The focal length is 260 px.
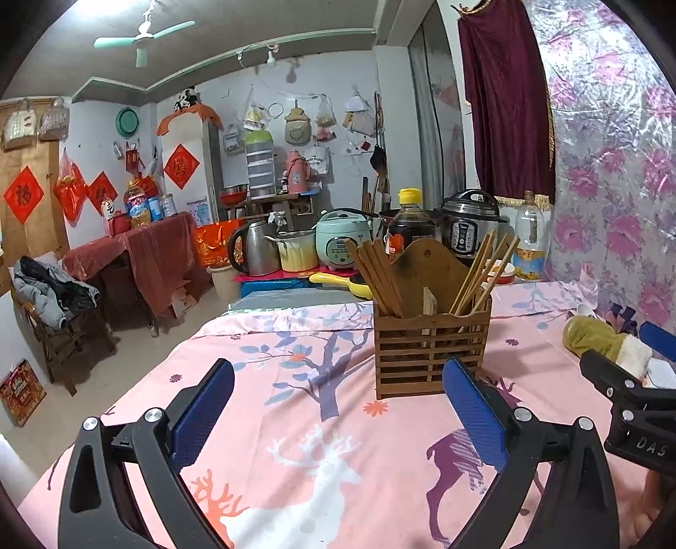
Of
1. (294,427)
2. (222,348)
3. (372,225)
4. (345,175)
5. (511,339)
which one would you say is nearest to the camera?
(294,427)

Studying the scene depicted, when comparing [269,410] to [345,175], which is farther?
[345,175]

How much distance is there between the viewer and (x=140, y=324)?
167.9 cm

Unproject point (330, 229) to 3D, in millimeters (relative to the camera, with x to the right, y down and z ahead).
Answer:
(-32, -209, 927)

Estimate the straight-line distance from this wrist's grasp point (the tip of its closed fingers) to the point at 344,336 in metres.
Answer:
0.367

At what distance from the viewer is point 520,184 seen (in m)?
0.738

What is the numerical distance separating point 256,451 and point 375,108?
2.574 metres

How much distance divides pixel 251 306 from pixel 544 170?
38.37 inches

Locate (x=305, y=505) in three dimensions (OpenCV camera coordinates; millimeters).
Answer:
(-31, 199, 174)

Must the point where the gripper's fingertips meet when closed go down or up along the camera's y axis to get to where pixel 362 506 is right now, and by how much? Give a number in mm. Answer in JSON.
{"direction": "down", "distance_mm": 161}

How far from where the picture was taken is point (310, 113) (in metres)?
2.049

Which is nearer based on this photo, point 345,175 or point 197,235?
point 197,235

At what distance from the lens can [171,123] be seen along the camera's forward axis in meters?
1.736

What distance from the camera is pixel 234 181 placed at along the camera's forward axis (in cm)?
231.6

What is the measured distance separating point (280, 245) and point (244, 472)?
88.3 cm

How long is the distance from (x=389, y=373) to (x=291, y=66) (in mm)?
2797

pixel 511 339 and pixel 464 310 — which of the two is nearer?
pixel 464 310

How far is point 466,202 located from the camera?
2.966ft

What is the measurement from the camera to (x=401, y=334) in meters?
0.298

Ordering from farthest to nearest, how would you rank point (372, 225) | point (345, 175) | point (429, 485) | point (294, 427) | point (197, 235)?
point (345, 175), point (197, 235), point (372, 225), point (294, 427), point (429, 485)

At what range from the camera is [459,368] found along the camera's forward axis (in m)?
0.097

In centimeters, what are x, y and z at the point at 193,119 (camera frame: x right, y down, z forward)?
(-134.7, -155.2, 173.9)

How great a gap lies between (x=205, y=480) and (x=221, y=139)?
2772mm

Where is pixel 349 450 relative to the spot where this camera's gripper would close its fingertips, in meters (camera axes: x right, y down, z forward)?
(0.011, 0.140, 0.108)

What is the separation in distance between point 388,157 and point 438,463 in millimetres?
2293

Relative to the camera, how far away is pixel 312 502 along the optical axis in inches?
6.97

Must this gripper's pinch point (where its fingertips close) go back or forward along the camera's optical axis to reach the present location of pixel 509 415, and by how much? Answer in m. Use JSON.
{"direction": "back", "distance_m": 0.067}
